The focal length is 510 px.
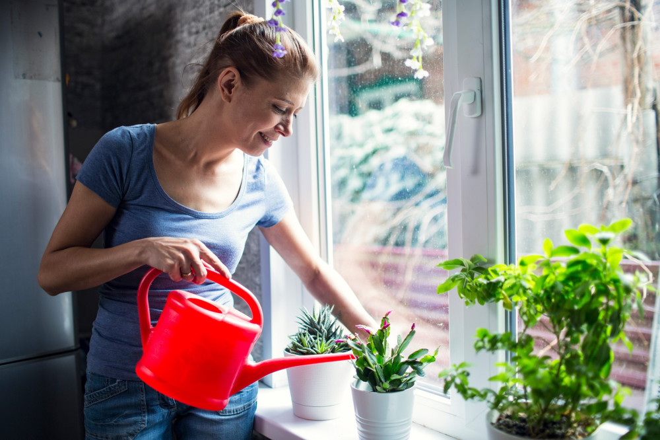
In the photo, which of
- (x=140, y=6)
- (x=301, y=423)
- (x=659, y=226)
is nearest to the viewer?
(x=659, y=226)

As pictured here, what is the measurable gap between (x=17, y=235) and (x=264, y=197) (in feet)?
2.21

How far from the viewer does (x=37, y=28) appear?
138 cm

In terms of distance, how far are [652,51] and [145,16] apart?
179 centimetres

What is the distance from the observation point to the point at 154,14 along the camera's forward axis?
1.95 metres

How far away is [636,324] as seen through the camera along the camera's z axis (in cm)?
87

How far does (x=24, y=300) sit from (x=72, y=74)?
138cm

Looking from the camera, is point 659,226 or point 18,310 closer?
point 659,226

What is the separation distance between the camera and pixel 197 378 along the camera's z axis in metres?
0.87

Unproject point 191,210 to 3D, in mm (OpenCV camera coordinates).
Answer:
(-304, -21, 1121)

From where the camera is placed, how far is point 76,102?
7.77ft

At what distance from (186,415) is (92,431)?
0.20 metres

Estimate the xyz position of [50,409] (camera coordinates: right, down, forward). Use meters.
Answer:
(-0.77, 0.52, 1.40)

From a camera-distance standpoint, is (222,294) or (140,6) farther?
(140,6)

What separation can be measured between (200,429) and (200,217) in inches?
19.3

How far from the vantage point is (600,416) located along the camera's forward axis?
0.69 metres

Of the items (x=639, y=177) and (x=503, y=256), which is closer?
(x=639, y=177)

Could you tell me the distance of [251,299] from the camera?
90 centimetres

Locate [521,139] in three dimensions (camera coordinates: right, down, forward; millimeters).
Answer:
(382, -161, 1015)

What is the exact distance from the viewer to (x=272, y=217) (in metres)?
1.29

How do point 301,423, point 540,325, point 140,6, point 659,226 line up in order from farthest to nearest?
1. point 140,6
2. point 301,423
3. point 540,325
4. point 659,226

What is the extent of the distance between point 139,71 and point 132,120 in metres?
0.23

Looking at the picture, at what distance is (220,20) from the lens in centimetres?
159
